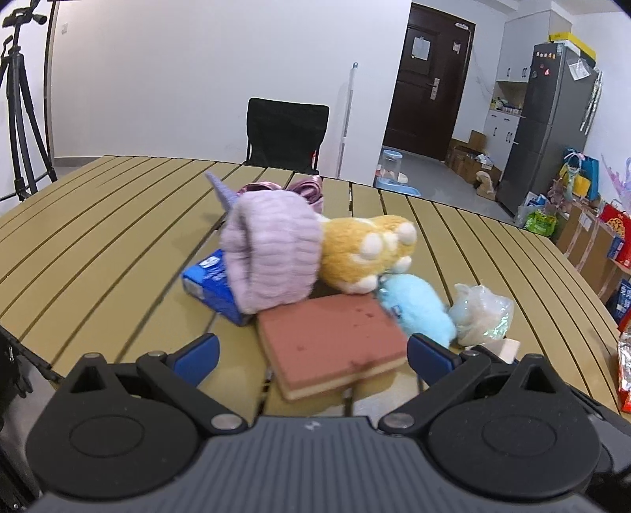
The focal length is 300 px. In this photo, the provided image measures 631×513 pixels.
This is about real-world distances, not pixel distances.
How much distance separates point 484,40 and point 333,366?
452.4 centimetres

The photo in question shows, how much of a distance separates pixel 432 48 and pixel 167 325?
4.227 m

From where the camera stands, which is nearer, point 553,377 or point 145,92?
point 553,377

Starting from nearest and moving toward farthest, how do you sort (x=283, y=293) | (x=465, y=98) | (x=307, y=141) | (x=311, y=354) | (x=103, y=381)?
(x=103, y=381) < (x=311, y=354) < (x=283, y=293) < (x=307, y=141) < (x=465, y=98)

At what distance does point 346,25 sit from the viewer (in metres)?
1.229

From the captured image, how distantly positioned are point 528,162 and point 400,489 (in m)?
2.929

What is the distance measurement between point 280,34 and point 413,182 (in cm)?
177.2

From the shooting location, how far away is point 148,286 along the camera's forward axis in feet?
0.840

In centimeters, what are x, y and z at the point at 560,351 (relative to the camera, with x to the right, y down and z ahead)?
(30.2, 10.6, 25.4)

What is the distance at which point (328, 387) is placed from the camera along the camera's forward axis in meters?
0.186

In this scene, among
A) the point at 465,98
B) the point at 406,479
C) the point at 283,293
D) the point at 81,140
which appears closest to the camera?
the point at 406,479

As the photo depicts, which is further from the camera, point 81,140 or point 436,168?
point 436,168

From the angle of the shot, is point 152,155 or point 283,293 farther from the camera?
point 152,155

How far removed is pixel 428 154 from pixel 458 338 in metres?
4.031

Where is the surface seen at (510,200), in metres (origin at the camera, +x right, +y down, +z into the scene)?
(1.878, -0.608, 2.317)

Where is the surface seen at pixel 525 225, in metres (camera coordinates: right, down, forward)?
(1.699, -0.308, 1.911)

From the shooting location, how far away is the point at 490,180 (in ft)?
8.573

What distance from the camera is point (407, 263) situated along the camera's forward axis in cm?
25.9

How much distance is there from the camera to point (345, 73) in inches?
55.03

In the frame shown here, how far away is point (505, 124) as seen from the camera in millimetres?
2751

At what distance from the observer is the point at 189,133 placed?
1648 millimetres

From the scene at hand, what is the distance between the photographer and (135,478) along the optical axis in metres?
0.035

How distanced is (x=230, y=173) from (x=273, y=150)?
759mm
